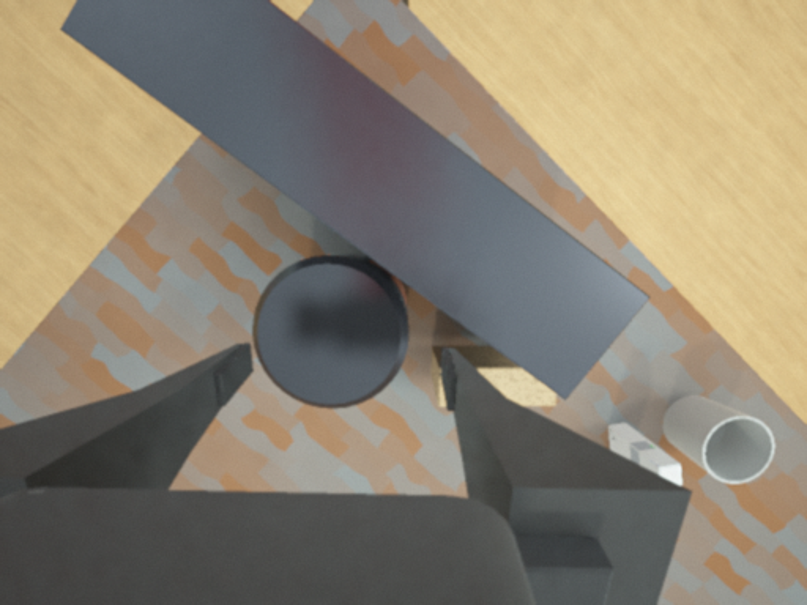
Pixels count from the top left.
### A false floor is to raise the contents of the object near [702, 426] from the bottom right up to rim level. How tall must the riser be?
About 3.5 centimeters.

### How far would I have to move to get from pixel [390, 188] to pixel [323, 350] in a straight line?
About 7.9 centimeters.

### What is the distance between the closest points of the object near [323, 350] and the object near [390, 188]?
About 0.4 centimeters.

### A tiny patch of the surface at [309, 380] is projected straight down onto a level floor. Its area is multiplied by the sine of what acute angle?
About 90°.

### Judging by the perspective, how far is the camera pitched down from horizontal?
About 83°.

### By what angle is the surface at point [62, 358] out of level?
About 0°.

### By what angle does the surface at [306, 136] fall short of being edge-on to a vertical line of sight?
About 90°.

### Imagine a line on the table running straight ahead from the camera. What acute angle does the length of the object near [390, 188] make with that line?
About 53°.

